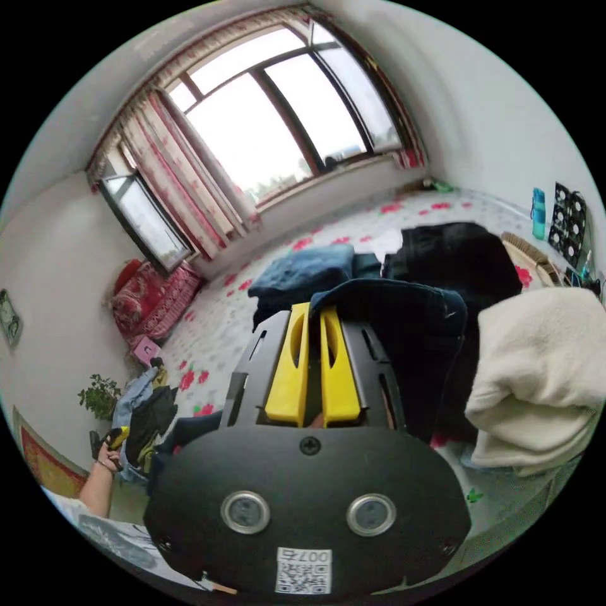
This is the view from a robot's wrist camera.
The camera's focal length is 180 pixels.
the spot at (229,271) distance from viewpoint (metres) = 1.82
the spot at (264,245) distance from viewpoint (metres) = 1.72
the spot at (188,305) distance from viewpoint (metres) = 1.67
